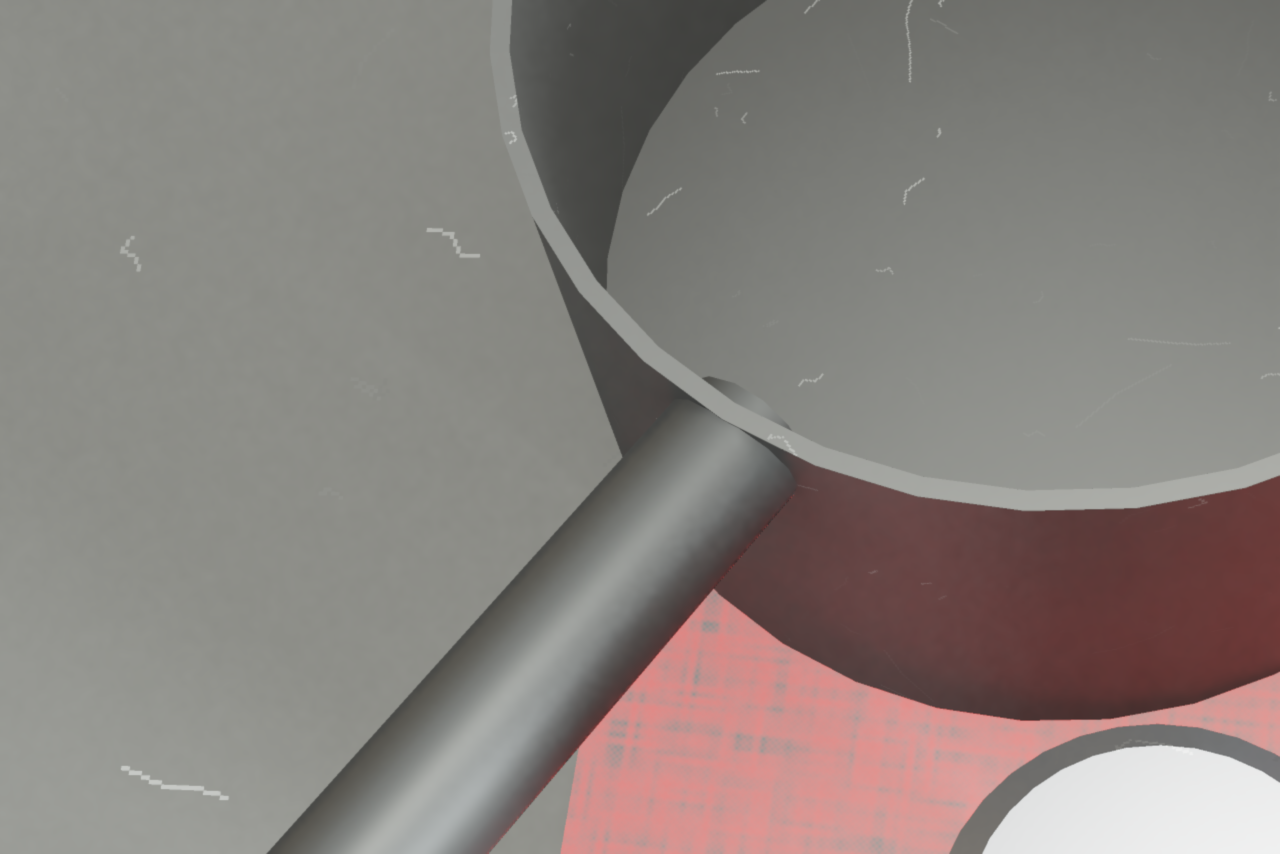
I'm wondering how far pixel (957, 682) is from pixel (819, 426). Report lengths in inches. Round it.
2in

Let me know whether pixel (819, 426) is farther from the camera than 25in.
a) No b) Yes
a)

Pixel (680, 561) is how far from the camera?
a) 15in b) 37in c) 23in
a)

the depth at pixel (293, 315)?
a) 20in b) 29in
a)

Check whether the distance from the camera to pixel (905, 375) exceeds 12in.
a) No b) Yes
b)

